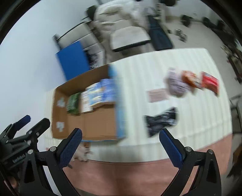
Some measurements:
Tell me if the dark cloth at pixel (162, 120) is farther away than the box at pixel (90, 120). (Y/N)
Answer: N
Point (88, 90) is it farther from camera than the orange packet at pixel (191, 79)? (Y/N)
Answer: Y
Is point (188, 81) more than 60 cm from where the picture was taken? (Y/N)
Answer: N
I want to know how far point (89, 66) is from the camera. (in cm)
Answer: 83.6 cm
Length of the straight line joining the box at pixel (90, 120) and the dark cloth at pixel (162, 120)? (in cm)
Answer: 29.3 cm
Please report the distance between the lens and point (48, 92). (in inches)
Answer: 23.6 in
